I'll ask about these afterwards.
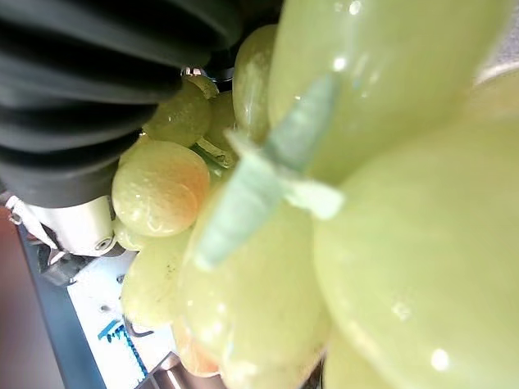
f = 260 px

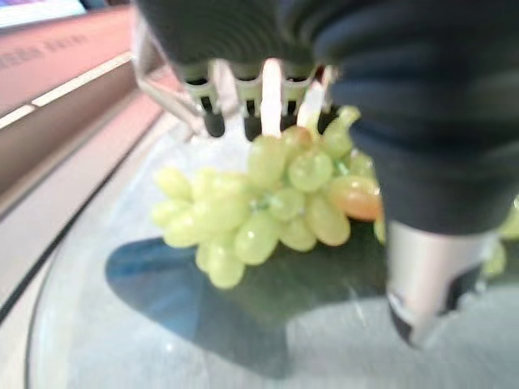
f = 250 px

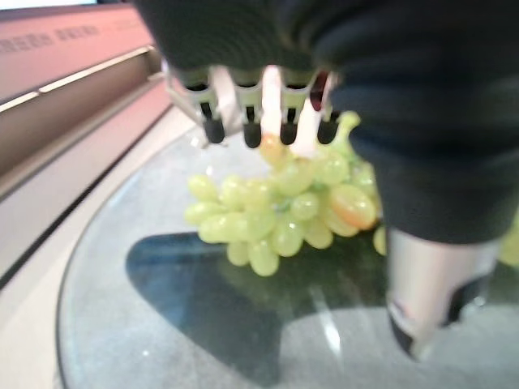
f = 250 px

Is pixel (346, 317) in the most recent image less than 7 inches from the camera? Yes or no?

Yes.

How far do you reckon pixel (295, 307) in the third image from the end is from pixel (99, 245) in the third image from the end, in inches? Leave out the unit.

2.7

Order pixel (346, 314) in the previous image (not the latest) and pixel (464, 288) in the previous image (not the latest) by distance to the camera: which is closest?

pixel (464, 288) in the previous image (not the latest)

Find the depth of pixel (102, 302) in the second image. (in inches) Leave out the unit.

6.8

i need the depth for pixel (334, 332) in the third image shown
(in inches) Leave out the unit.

5.3

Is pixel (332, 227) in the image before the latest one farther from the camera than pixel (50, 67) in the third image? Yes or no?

No.

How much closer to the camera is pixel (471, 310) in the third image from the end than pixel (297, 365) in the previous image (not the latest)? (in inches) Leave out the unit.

2.5

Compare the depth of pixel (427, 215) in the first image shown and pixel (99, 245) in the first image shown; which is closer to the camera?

pixel (427, 215) in the first image shown

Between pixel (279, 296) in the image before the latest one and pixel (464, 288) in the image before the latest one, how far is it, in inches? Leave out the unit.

3.2

